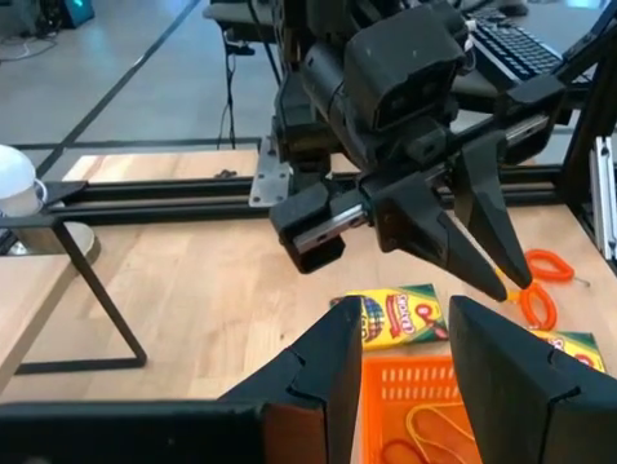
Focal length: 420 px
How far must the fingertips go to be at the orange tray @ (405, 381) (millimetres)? 274 mm
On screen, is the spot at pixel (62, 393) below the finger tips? yes
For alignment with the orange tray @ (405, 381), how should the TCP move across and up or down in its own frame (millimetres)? 25 mm right, 185 mm down
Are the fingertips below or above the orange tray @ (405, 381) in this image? above
